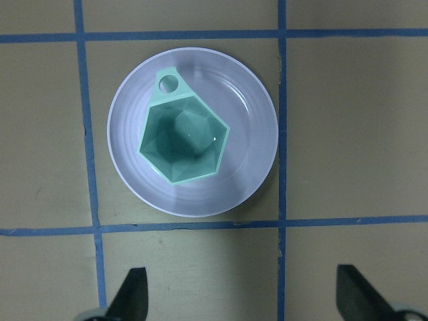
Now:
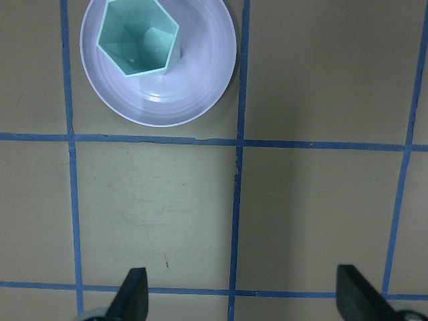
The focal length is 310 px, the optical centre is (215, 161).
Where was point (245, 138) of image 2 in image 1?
[287, 218]
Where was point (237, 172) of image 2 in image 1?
[280, 255]
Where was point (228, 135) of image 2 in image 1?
[269, 216]
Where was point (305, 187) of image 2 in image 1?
[354, 266]
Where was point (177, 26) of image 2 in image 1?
[228, 128]
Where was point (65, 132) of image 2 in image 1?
[91, 224]
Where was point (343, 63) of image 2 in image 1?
[388, 135]
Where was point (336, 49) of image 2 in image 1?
[380, 121]
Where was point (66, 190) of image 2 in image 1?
[93, 286]
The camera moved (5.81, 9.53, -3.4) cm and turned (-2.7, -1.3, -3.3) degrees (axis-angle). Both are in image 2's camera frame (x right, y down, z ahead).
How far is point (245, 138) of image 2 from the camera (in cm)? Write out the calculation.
In image 1: (287, 218)
Lens distortion: small
Without the rotation = (287, 218) rotated by (2.7, 1.3, 3.3) degrees = (291, 208)
Shift in y = 208 - 138 = 70 px
Pixels from centre = 208 - 161 = 47 px
Depth = (focal length * move down - pixels from centre * move ahead) / shift = (310 * 9.53 - 47 * (-3.4)) / 70 = (2954.3 - (-159.8)) / 70 = 3114.1 / 70 = 44.5 cm
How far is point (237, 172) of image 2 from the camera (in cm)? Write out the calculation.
In image 1: (280, 255)
Lens distortion: small
Without the rotation = (280, 255) rotated by (2.7, 1.3, 3.3) degrees = (281, 243)
Shift in y = 243 - 172 = 71 px
Pixels from centre = 243 - 161 = 82 px
Depth = (focal length * move down - pixels from centre * move ahead) / shift = (310 * 9.53 - 82 * (-3.4)) / 71 = (2954.3 - (-278.8)) / 71 = 3233.1 / 71 = 45.5 cm
